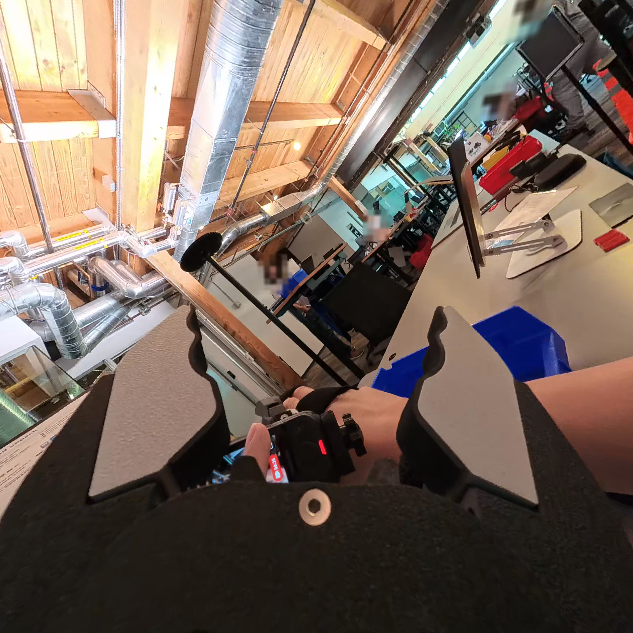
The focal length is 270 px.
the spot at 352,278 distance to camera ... 1.68 m
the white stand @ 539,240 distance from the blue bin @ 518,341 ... 0.46 m
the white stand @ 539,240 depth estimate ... 0.68 m
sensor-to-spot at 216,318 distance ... 3.18 m
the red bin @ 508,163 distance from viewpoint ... 1.40 m
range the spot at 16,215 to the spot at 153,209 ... 1.09 m
